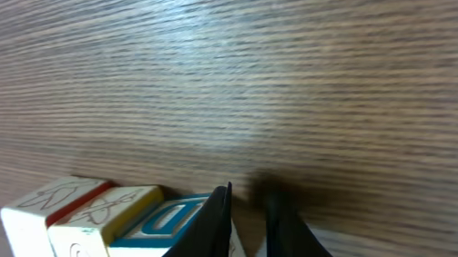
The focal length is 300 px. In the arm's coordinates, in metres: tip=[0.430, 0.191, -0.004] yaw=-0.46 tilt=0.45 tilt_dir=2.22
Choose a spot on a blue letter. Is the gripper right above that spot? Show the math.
Blue letter: at (167, 222)
Where the gripper would land: (256, 189)
Error right in the image ≈ -0.026 m
Error up in the image ≈ -0.011 m
Image right, in the arm's axes = (cos(yaw), sin(yaw)) = (cos(-0.46), sin(-0.46)) = (0.896, -0.444)
Image up, in the arm's axes = (-sin(yaw), cos(yaw)) = (0.444, 0.896)
Move = error right × image right + error up × image up = -0.026 × (0.896, -0.444) + (-0.011) × (0.444, 0.896) = (-0.028, 0.002) m
New position = tip + move = (0.430, 0.191) + (-0.028, 0.002) = (0.402, 0.193) m
Distance to move = √((-0.028)² + 0.002²) = 0.028 m
Lined up (within 0.02 m)? 0.028 ≥ 0.02, so no
